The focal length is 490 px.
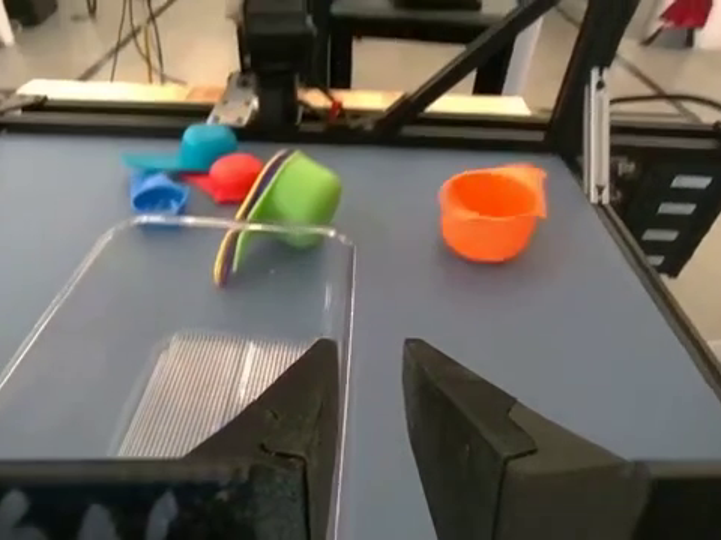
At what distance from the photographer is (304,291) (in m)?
0.407

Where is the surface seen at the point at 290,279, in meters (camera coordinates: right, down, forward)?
(-0.061, 0.009, 0.417)

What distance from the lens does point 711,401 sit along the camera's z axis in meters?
0.351

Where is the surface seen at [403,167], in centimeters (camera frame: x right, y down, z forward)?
(4.9, -12.0, 57.5)

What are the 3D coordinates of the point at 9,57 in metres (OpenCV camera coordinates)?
(-2.367, -1.436, 3.111)

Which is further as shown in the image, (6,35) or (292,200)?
(6,35)

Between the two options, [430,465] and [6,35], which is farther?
[6,35]

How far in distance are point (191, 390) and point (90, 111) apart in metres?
0.491

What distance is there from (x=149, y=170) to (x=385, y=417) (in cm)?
38.1

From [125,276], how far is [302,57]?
315mm

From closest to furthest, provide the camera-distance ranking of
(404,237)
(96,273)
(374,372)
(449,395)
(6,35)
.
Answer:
(449,395), (374,372), (96,273), (404,237), (6,35)

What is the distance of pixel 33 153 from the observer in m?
0.549

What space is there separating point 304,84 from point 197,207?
8.74 inches

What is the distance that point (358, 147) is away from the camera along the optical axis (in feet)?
1.984

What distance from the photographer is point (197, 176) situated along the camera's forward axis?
1.744 ft

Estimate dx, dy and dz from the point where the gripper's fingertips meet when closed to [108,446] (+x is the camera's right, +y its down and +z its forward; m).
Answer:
(-0.157, 0.089, 0.177)

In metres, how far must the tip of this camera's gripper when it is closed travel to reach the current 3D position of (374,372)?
0.244

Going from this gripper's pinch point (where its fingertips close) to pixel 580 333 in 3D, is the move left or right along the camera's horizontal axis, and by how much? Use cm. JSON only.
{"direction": "right", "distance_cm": 16.9}

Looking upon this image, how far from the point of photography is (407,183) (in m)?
0.550

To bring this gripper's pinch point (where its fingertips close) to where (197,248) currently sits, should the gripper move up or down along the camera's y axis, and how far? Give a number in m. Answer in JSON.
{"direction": "up", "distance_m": 0.040}

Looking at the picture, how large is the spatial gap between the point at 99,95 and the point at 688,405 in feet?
2.472

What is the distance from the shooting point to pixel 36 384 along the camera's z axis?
12.50 inches

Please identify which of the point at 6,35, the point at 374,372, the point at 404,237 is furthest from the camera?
the point at 6,35

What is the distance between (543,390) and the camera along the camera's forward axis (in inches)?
13.70

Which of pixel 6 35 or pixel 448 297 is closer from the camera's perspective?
pixel 448 297

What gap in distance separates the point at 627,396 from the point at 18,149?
673 millimetres

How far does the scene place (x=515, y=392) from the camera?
13.59 inches
